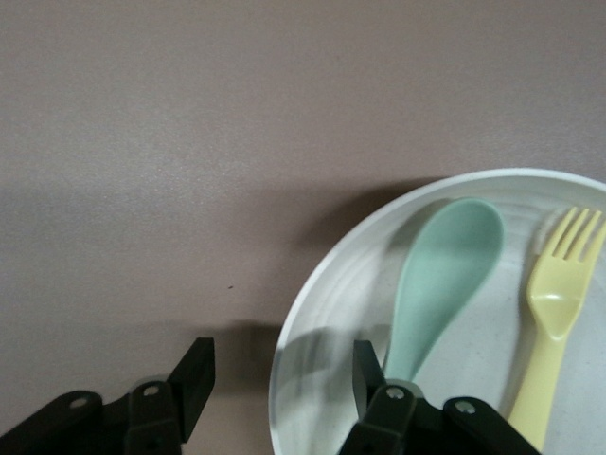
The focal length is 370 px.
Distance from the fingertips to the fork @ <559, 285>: 5.2 inches.
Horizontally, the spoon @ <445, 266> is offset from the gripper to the right.
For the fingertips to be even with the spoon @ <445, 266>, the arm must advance 0.2 inches.
